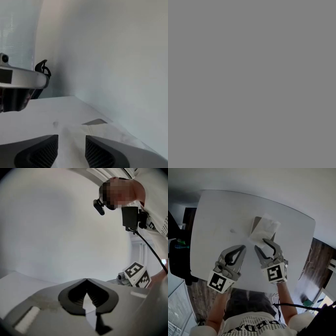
Pick the farther one: the surface at (128, 127) or the surface at (66, 75). Answer: The surface at (66, 75).
The surface at (84, 97) is how far from the camera? Answer: 491mm.
Depth reading at the surface at (124, 67)? Answer: 301mm.
How far do you reckon the surface at (66, 75) is from the surface at (128, 127)? Answer: 611mm.
Tell me the distance from the camera to the surface at (124, 68). Answer: 297mm.
Could you estimate how far the surface at (124, 61) is from the camera? Answer: 298mm.
How far off is the surface at (124, 67) from the surface at (124, 68)? Answer: 5mm.
